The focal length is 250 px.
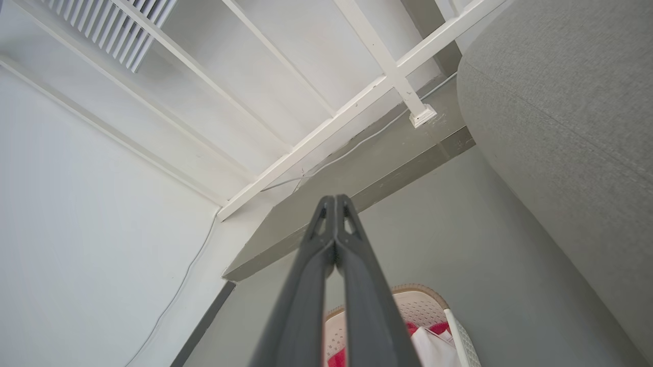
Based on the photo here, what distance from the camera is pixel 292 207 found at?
1002mm

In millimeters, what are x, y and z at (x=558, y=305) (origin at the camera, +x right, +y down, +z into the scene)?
(346, 184, 360)

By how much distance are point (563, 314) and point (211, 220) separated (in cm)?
104.6

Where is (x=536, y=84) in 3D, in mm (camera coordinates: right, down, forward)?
(203, -95, 236)

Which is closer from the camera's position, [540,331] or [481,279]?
[540,331]

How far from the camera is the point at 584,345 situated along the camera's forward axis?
0.316 metres

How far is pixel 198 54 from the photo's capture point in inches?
33.89

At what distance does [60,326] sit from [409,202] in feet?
3.925

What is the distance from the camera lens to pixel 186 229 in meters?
0.960

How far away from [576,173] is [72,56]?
118.0cm

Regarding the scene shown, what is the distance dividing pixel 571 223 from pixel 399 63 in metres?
0.562

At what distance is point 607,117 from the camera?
0.565 feet

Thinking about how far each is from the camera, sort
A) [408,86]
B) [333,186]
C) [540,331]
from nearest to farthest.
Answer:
1. [540,331]
2. [408,86]
3. [333,186]

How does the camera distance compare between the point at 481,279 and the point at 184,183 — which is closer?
the point at 481,279

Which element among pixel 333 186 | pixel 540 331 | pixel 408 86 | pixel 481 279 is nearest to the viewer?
pixel 540 331

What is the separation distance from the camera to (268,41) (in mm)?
622

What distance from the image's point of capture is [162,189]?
2.946 feet

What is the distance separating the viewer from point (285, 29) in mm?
821

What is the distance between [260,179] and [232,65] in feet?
1.382

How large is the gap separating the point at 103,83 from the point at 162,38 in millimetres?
350

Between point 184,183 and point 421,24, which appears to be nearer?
point 421,24

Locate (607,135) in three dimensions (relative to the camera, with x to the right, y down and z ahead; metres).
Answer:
(0.201, -0.034, 0.170)

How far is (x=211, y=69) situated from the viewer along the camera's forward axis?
893 mm
